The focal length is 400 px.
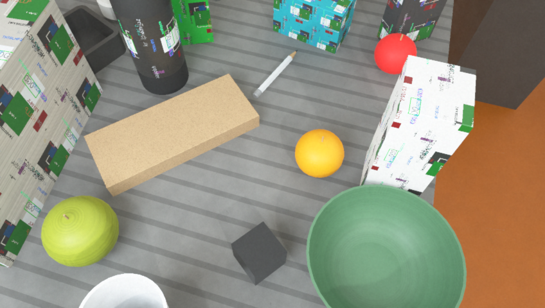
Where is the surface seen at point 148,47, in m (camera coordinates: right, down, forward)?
(-0.168, -0.146, 0.548)

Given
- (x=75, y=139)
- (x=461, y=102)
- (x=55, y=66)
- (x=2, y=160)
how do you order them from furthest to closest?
(x=75, y=139)
(x=55, y=66)
(x=2, y=160)
(x=461, y=102)

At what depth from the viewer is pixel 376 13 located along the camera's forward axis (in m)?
0.74

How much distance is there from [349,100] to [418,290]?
0.30 meters

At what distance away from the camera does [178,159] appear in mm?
560

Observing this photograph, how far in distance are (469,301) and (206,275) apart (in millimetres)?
1165

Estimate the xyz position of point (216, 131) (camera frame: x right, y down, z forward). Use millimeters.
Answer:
(-79, -31, 569)

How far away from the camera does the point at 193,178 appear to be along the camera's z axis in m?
0.56

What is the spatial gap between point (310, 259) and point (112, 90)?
1.352 feet

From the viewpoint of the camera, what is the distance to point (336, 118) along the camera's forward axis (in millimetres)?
619

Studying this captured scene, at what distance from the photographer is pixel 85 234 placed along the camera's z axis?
44.5 centimetres

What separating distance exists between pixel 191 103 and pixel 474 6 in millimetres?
1448

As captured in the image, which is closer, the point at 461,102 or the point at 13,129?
the point at 461,102

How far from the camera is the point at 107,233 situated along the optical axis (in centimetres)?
46.2

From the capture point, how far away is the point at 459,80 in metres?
0.40

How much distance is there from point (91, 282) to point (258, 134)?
293 millimetres

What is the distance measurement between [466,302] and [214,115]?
1.18 m

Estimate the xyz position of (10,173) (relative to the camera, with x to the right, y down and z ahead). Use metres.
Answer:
(-0.303, 0.023, 0.466)

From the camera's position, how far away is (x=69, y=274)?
49.1 centimetres

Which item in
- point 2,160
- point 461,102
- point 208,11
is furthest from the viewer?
point 208,11

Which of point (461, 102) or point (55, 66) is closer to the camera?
point (461, 102)

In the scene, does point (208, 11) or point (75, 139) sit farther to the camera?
point (208, 11)

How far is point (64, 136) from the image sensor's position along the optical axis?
557mm
